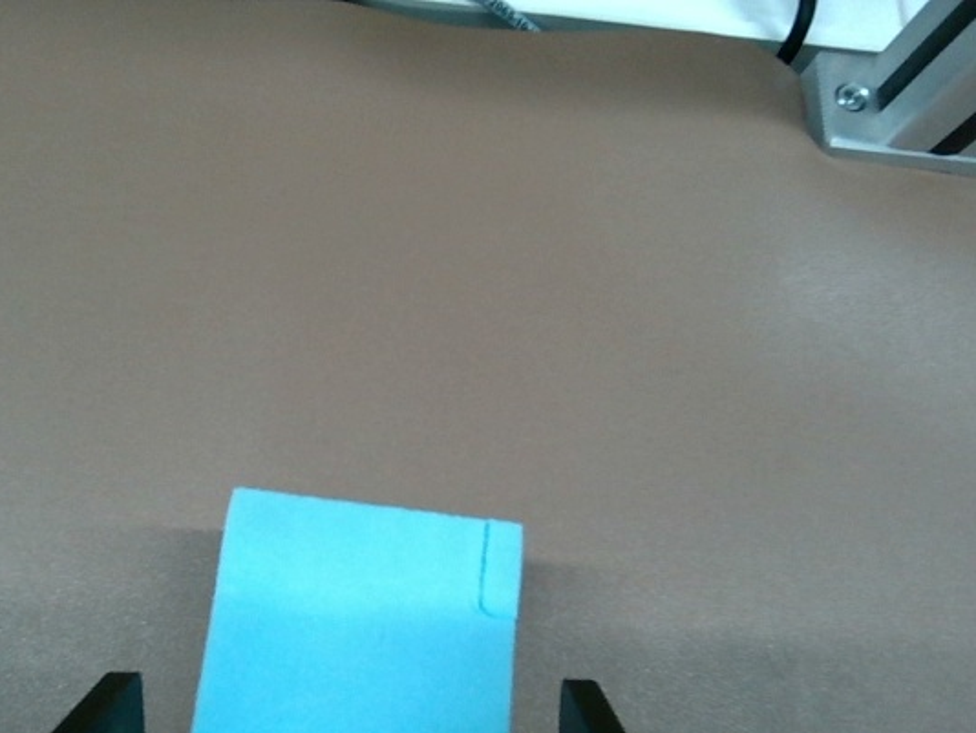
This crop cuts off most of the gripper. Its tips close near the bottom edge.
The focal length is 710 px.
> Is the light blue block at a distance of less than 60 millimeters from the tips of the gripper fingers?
yes
